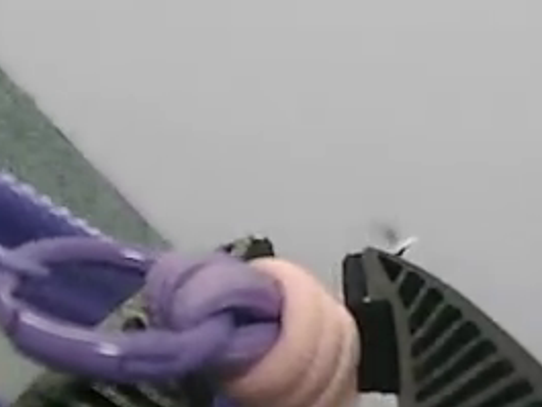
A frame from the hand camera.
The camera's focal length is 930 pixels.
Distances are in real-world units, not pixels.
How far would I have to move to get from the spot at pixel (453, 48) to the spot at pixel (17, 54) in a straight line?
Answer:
I get 232mm.
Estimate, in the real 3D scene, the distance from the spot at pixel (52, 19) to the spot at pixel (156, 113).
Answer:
Approximately 72mm.
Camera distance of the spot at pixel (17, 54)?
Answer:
Roughly 502mm.
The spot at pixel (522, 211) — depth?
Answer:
452mm or so.
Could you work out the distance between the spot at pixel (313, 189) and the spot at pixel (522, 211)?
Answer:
Roughly 108mm.
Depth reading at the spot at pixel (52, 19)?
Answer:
I'd say 488mm.
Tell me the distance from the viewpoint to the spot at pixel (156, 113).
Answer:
The camera is 499mm from the spot at pixel (156, 113).
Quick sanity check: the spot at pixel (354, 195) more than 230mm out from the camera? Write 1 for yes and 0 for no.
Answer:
1
